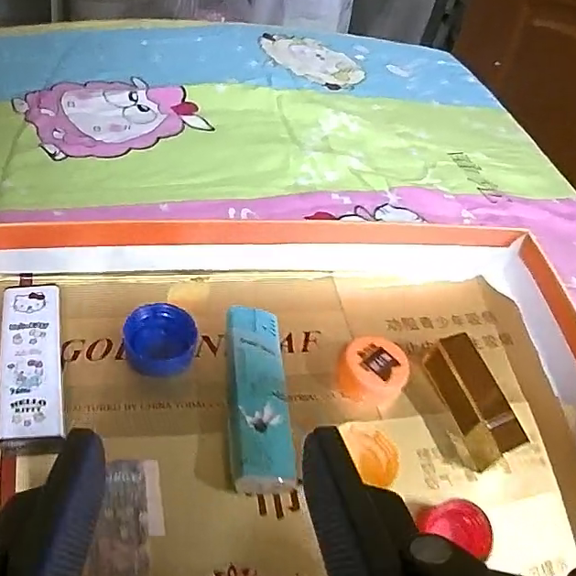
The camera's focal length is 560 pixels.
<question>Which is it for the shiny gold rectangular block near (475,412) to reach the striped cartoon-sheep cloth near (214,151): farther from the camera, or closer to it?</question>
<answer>farther</answer>
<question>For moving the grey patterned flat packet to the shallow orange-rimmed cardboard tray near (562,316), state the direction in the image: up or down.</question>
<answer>up</answer>
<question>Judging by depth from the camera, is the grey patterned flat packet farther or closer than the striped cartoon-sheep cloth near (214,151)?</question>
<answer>closer</answer>
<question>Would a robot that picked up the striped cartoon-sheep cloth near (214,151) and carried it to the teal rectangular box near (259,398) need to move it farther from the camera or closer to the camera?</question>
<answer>closer</answer>
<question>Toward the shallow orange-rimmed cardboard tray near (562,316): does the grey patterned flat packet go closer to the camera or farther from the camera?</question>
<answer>farther</answer>
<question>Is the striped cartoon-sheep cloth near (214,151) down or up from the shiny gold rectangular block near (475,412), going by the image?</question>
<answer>up</answer>
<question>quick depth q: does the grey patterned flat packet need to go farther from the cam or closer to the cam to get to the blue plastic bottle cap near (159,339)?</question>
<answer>farther</answer>
